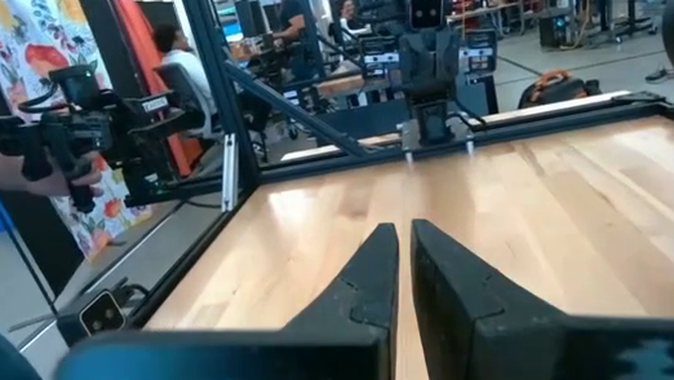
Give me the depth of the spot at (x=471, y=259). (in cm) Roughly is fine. ~9 cm
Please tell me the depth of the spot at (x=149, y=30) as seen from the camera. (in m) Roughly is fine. ~3.63 m
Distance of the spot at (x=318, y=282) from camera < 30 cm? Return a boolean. false
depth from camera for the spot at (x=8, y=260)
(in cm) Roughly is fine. ~252 cm
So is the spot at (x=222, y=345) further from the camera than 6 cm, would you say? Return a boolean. false
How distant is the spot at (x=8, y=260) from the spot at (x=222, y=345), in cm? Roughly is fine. ~313 cm
